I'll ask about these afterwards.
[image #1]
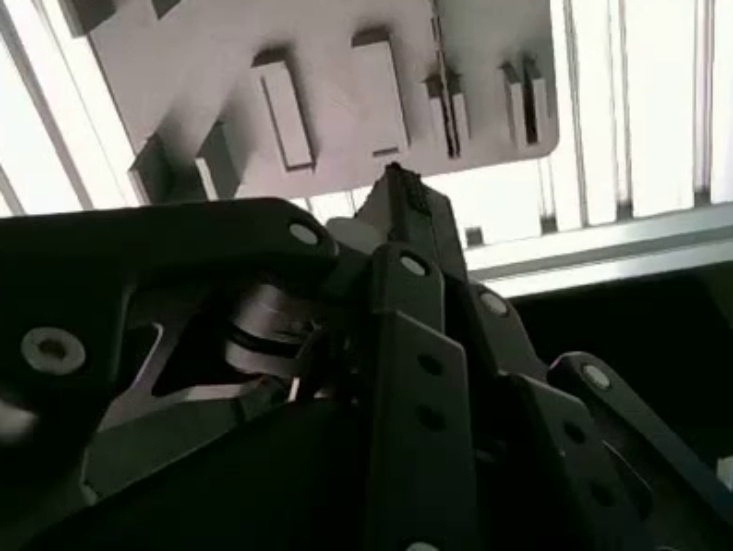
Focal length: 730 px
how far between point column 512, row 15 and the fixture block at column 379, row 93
About 6.9 centimetres
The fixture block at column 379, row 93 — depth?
About 33.7 centimetres
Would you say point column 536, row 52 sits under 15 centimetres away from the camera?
No
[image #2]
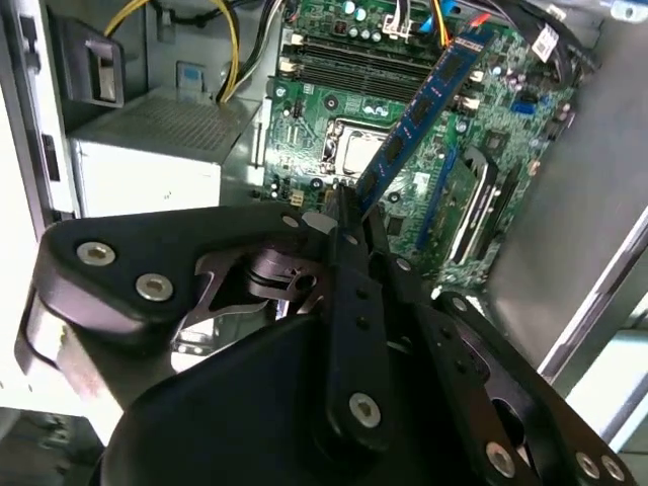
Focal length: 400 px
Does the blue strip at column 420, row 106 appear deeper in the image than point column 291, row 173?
No
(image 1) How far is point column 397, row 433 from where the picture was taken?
About 8.0 centimetres
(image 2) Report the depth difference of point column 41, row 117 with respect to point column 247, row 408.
About 13.5 centimetres
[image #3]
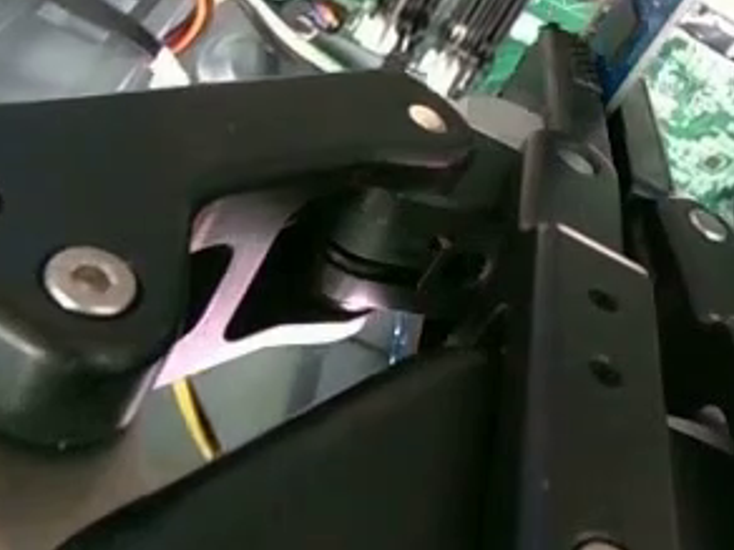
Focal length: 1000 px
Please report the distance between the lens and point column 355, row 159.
About 10.3 centimetres
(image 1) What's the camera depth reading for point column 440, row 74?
About 33.0 centimetres
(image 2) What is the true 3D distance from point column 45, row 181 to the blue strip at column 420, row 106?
About 19.9 centimetres
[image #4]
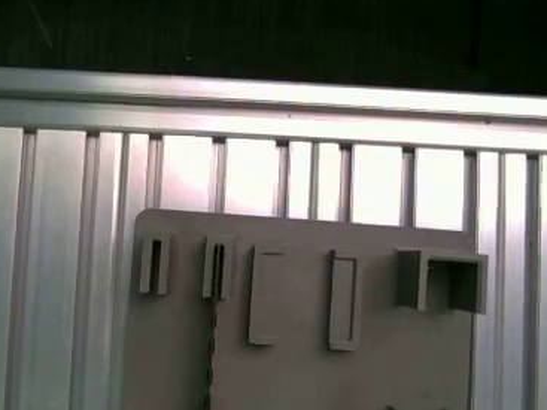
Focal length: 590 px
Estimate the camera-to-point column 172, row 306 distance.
About 35.1 centimetres
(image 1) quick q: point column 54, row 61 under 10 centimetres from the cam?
No
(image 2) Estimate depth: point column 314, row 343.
About 8.2 centimetres
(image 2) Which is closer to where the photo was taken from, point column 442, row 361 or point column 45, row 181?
Point column 442, row 361
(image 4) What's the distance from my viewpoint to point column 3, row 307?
About 34.7 centimetres
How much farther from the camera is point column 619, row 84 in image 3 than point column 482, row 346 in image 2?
3.7 centimetres
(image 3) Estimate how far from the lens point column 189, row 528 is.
About 6.7 centimetres
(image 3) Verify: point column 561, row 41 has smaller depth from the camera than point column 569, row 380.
No
